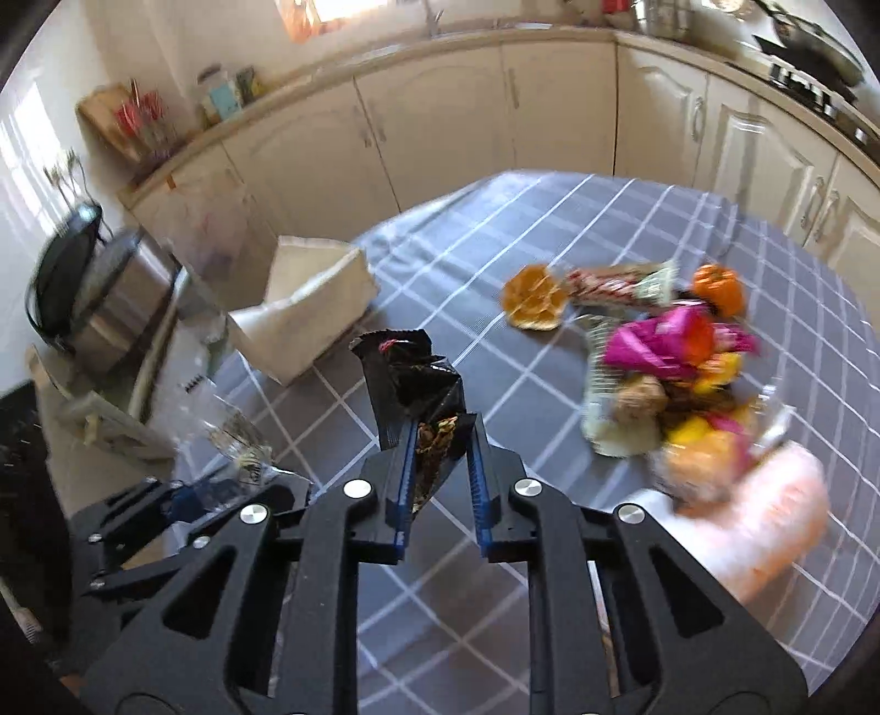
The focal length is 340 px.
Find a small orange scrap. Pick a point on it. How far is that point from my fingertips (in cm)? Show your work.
Where the fingertips would meet: pixel (445, 434), depth ~ 12.9 cm
Small orange scrap: pixel (533, 296), depth ~ 18.8 cm
Ahead = object depth - fingertip depth = 18.8 - 12.9 = 5.9 cm
Right of the fingertips ~ 5.0 cm
Down from the fingertips ~ -6.2 cm
Distance = sqrt(ahead**2 + right**2 + down**2) = sqrt(5.9**2 + 5.0**2 + (-6.2)**2) = 9.9 cm
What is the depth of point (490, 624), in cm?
10.5
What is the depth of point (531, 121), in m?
0.92
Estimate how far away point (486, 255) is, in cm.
22.8
